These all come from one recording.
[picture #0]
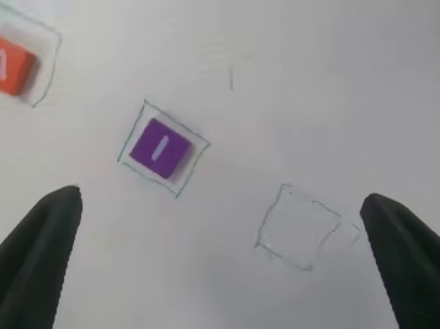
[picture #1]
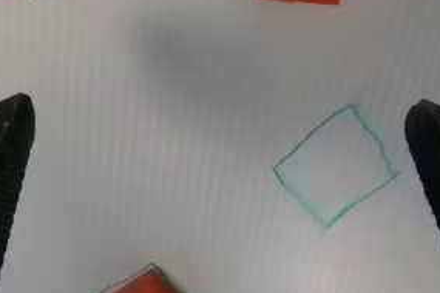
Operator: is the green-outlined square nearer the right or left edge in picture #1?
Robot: right
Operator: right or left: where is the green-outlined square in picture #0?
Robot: left
